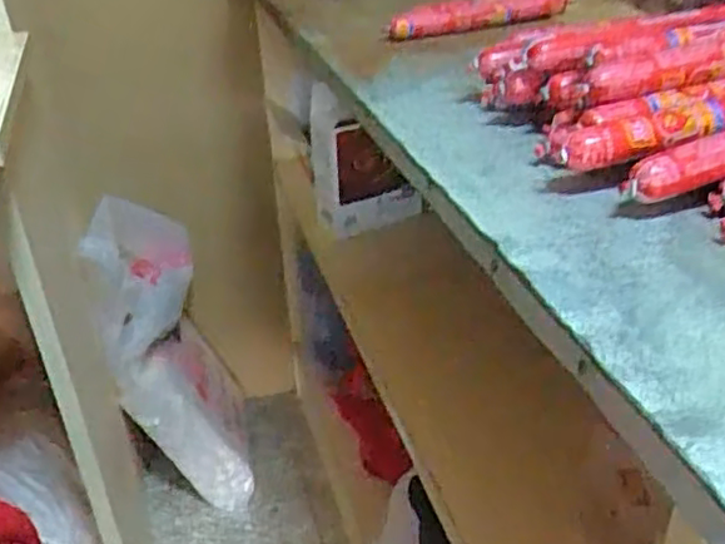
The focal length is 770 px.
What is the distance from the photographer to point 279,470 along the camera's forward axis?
135.2cm

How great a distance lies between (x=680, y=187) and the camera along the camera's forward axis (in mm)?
347

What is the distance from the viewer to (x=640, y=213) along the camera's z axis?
0.359 meters

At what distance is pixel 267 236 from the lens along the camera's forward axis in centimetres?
136.8

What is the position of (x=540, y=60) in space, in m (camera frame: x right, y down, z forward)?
(0.098, -0.116, 0.430)

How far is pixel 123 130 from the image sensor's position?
4.362 feet

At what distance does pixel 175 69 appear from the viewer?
1.147m

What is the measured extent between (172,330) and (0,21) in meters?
0.552

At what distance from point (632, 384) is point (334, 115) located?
77.1cm

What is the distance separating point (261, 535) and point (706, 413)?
110.6 centimetres

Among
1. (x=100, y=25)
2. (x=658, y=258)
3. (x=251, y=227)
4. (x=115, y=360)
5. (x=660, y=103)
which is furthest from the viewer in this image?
(x=251, y=227)

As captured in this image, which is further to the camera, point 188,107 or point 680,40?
point 188,107

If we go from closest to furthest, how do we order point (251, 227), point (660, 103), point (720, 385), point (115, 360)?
point (720, 385) < point (660, 103) < point (115, 360) < point (251, 227)

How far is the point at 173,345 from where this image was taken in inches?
46.02

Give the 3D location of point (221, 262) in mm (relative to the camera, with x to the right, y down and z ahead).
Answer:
(-274, -18, 1483)

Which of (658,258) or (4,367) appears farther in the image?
(4,367)

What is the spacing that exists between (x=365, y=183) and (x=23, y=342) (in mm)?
622

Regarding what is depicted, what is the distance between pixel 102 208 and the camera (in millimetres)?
1023

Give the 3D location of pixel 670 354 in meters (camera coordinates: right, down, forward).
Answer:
(0.105, 0.028, 0.270)

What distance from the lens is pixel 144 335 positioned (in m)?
1.119

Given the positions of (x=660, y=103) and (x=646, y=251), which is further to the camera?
(x=660, y=103)

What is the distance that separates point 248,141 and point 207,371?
1.263ft

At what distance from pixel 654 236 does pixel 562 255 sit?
48 mm
